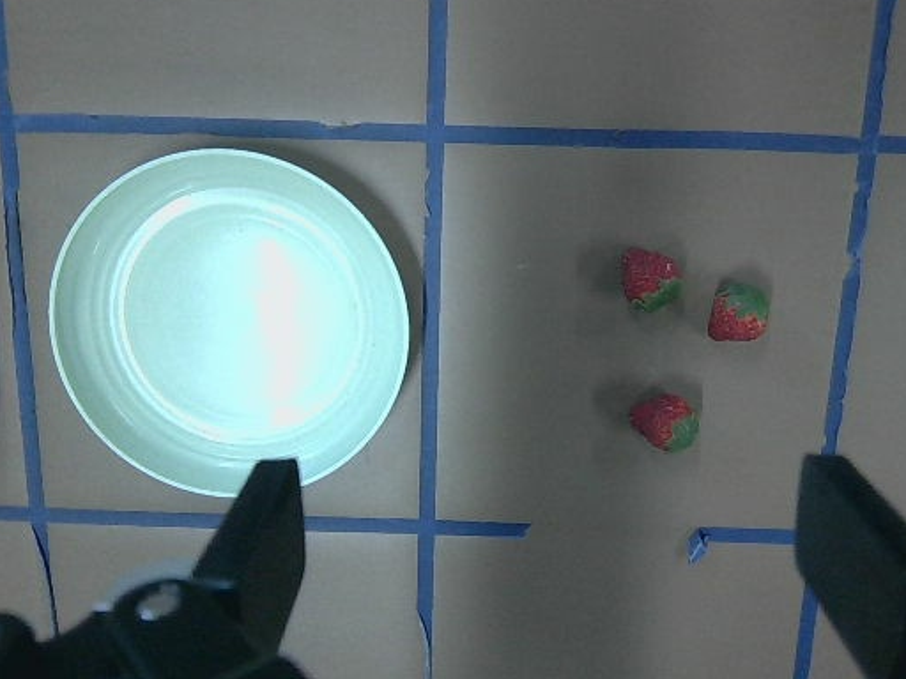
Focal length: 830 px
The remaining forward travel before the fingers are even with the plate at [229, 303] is 30.7 centimetres.
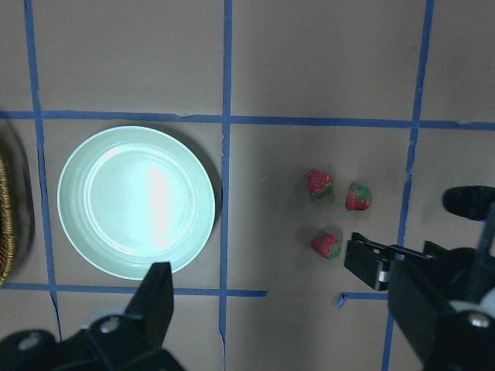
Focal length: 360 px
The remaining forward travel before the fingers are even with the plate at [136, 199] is 30.6 centimetres.
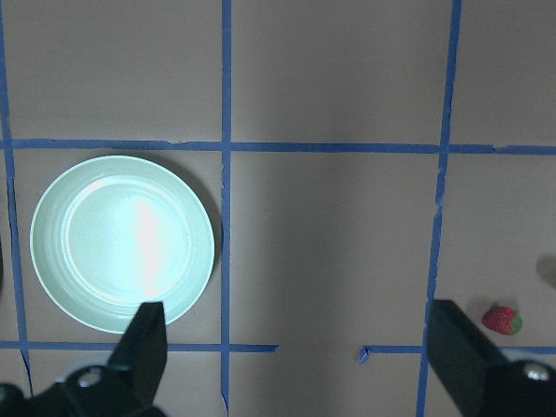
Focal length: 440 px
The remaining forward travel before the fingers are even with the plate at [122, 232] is 32.1 centimetres.
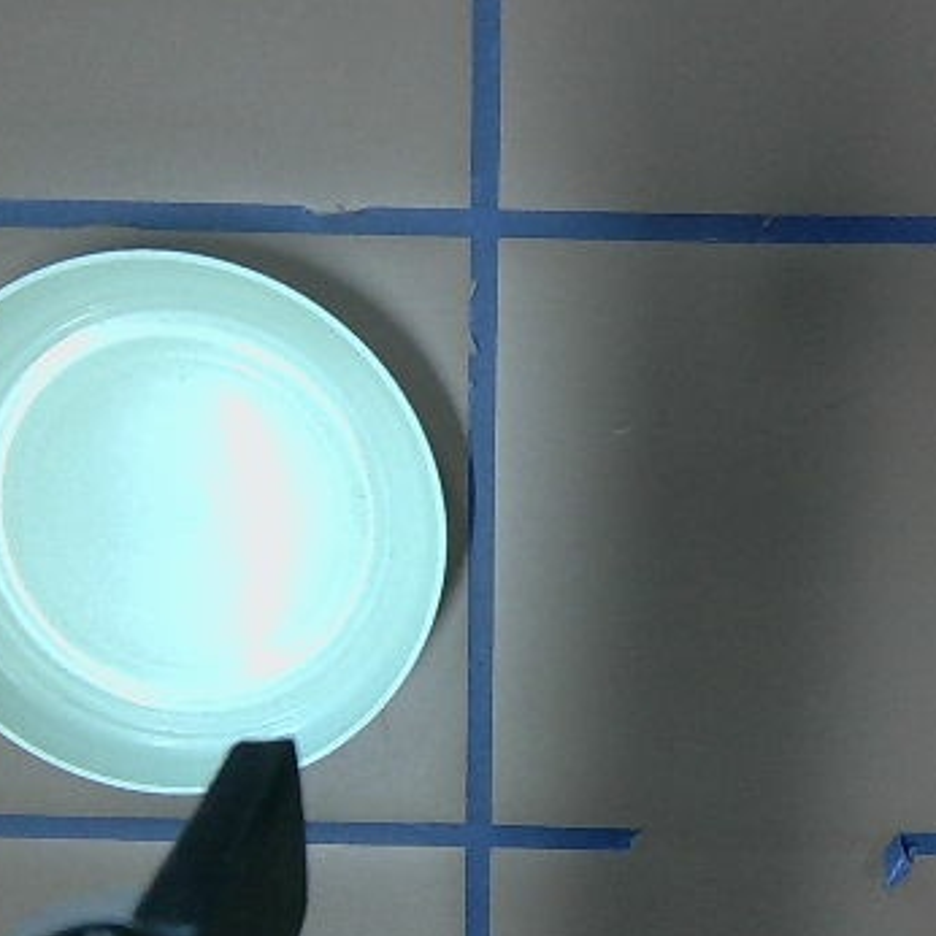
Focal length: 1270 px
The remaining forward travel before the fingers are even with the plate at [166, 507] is 29.9 centimetres.
